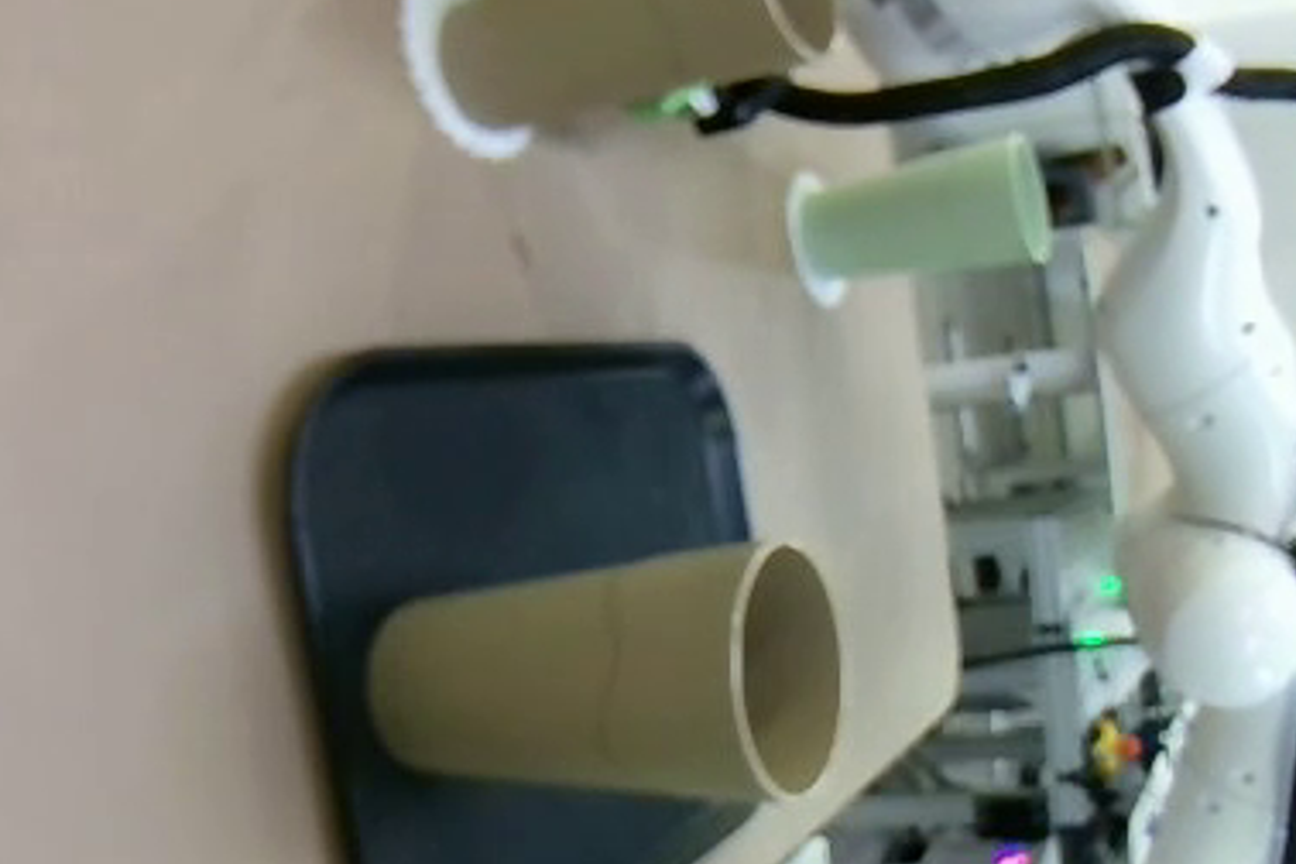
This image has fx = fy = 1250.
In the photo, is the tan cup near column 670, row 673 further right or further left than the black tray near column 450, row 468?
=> right
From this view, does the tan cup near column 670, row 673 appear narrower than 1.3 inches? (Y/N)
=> N
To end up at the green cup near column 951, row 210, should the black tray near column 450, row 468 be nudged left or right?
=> right
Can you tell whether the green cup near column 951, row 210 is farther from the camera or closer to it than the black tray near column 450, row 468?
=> farther
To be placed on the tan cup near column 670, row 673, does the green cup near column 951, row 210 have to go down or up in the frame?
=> down
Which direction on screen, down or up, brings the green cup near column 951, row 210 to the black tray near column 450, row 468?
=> down
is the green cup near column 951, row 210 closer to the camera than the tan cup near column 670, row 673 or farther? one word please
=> farther
